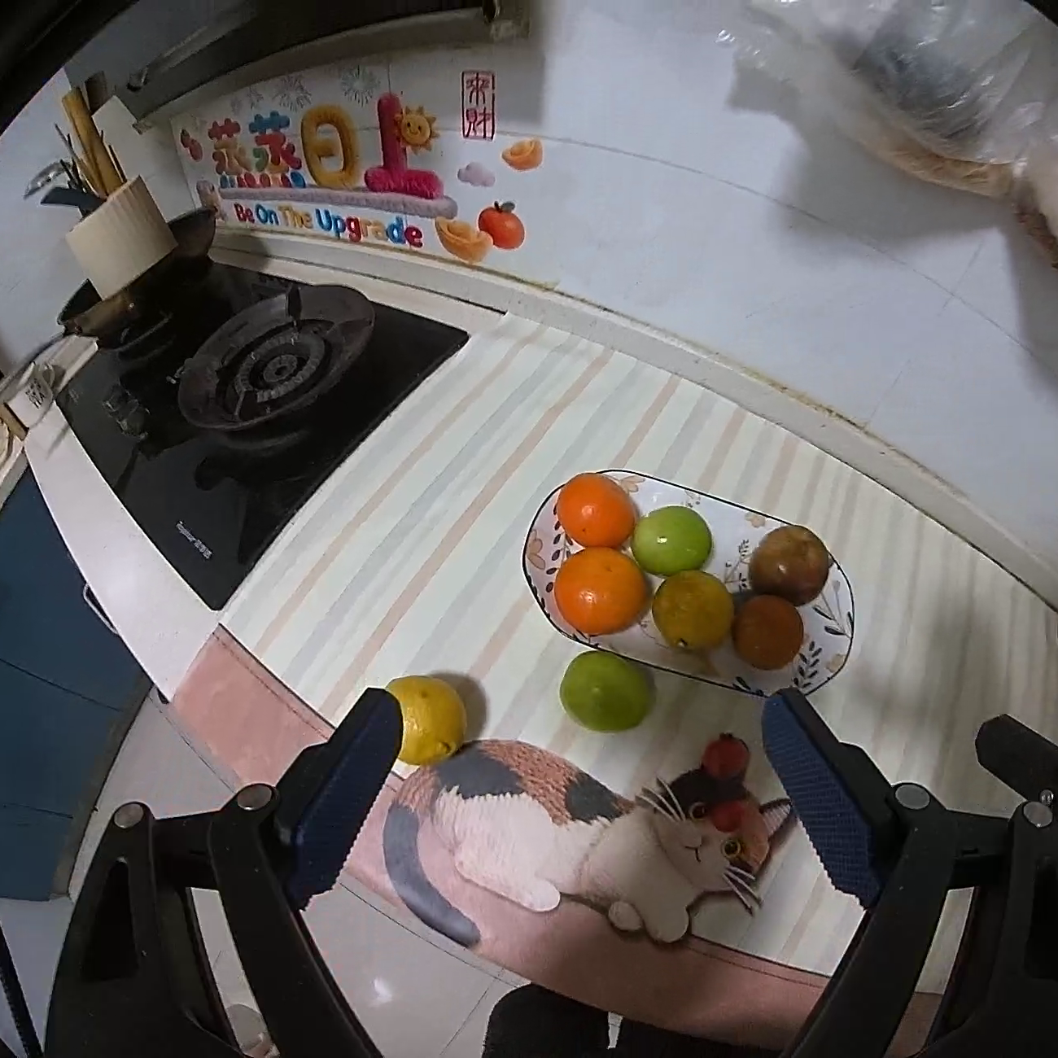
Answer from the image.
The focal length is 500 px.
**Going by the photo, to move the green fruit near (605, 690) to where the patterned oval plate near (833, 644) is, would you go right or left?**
right

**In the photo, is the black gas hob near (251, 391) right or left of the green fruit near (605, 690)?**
left

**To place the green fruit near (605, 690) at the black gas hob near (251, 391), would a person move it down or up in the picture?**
up

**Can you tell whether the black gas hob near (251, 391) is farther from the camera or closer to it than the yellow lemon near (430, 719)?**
farther

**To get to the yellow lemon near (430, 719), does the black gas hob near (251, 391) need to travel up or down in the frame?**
down

